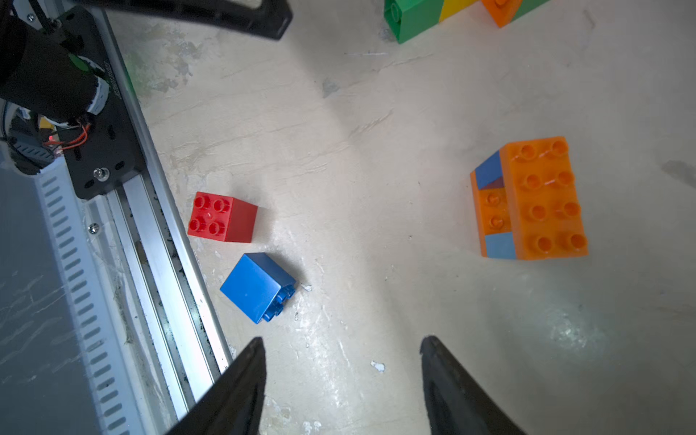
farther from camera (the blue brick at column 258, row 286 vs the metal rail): The metal rail.
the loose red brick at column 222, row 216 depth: 185 mm.
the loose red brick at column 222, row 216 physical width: 32 mm.
